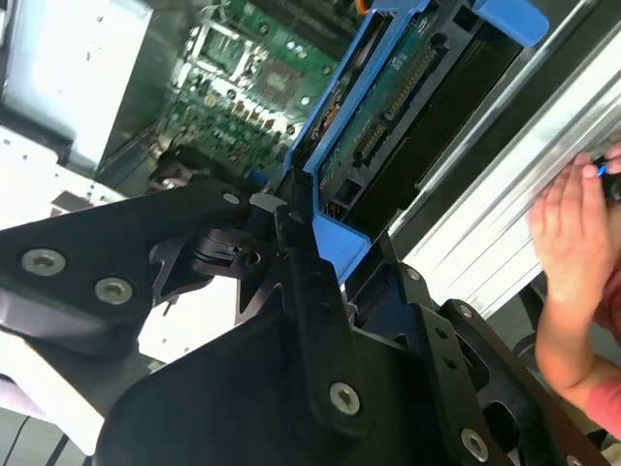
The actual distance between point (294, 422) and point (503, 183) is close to 50 centimeters.
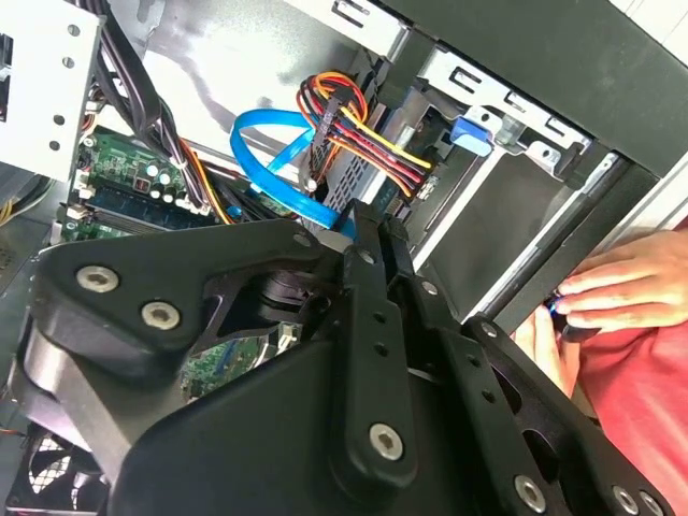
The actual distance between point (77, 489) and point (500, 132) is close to 38 centimeters.
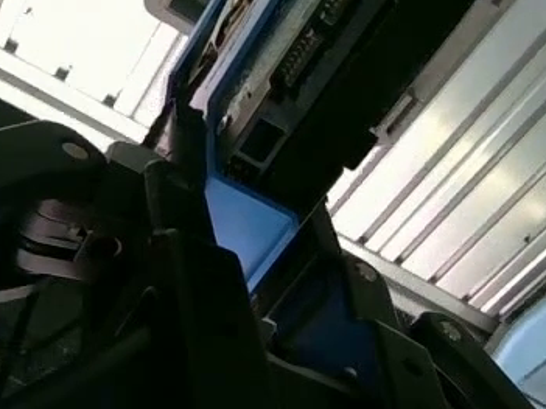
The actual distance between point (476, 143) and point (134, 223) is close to 43 centimeters.
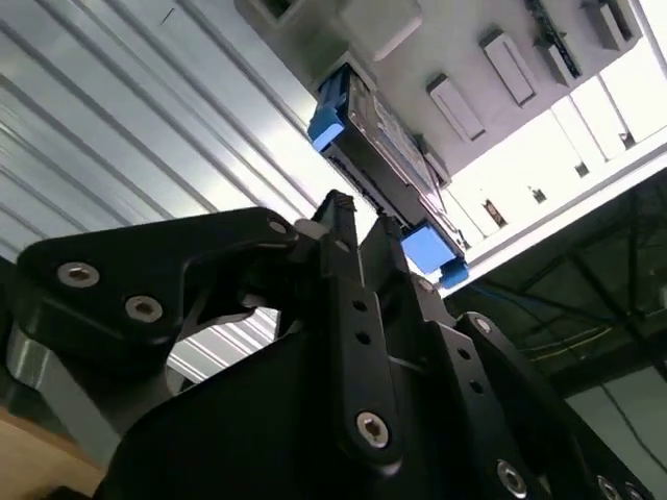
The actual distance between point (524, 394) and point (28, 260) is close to 11 centimeters.
